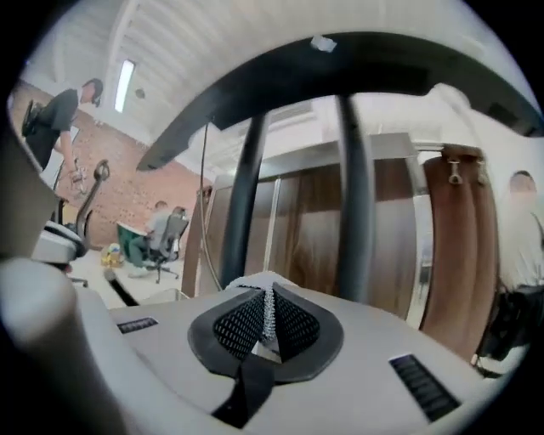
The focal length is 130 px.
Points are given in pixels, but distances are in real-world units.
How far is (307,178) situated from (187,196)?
401.1cm

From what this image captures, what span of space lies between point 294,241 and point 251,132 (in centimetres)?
30.6

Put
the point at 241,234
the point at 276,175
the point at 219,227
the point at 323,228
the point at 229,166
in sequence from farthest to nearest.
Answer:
1. the point at 229,166
2. the point at 219,227
3. the point at 276,175
4. the point at 323,228
5. the point at 241,234

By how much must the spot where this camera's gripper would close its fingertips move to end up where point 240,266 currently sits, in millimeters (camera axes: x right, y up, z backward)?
(-50, -42, -123)

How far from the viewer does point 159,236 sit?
1564 mm

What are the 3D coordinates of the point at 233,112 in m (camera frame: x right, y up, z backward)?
(-0.067, 0.184, -0.186)

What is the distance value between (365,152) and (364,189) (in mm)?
67

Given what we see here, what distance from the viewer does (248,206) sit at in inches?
9.82

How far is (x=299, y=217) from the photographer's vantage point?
1.148 feet

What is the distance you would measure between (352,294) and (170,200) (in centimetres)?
405.5

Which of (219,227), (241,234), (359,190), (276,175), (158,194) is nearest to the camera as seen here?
(359,190)

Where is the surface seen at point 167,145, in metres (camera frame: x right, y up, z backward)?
(-0.286, 0.195, -0.271)

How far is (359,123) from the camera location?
0.176 meters

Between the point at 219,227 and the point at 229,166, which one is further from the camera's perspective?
the point at 229,166

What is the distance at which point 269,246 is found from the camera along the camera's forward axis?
1.264 feet

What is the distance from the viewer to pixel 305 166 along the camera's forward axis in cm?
37.0

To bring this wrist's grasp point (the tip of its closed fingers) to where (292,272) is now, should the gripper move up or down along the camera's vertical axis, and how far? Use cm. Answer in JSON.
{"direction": "down", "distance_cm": 9.8}

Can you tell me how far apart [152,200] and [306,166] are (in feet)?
12.508

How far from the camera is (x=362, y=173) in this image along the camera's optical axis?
0.544 feet

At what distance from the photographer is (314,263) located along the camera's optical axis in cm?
30.0

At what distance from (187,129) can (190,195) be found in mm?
3969

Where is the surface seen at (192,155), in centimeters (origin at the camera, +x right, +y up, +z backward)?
(-236.5, 184.4, -329.5)

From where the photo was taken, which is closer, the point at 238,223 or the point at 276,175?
the point at 238,223

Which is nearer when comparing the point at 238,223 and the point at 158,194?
the point at 238,223

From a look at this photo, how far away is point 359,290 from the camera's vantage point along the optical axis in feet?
0.474

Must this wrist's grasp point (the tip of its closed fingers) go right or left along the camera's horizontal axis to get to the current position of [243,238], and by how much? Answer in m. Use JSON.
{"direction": "left", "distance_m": 0.045}

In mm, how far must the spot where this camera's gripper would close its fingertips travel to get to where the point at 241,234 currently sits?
141
